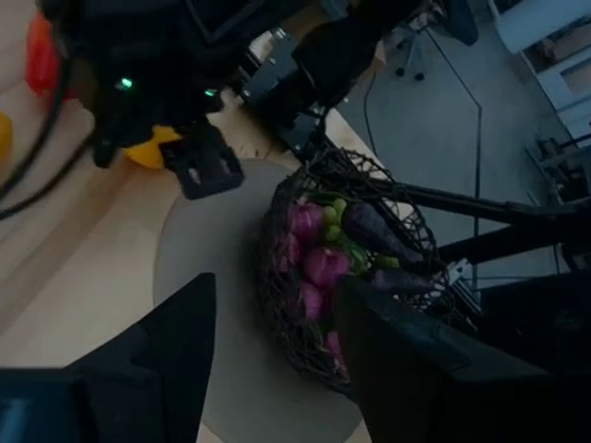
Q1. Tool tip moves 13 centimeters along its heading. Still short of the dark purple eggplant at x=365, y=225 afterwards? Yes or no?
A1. yes

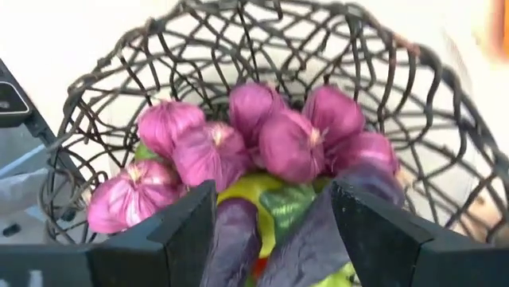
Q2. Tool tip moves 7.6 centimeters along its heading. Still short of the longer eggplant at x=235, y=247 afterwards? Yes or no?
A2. no

